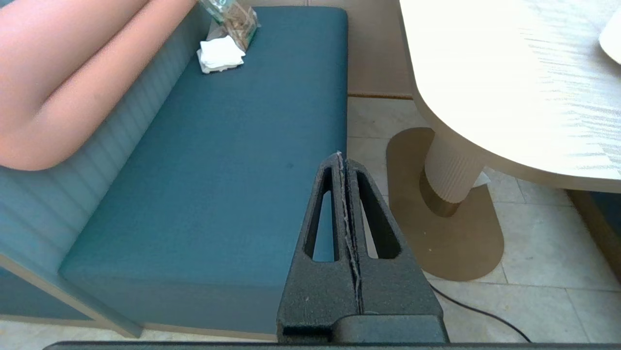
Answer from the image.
Input: how far away is point (538,161) from the camera in this shot
A) 206 mm
B) 336 mm
C) 888 mm
D) 546 mm
Output: B
Input: distance camera point (367,61)
A) 1017 mm
B) 1478 mm
C) 2146 mm
D) 700 mm
Output: B
Input: Depth difference? point (399,162) vs. point (121,150).
A) 1146 mm
B) 2161 mm
C) 607 mm
D) 4076 mm
Output: C
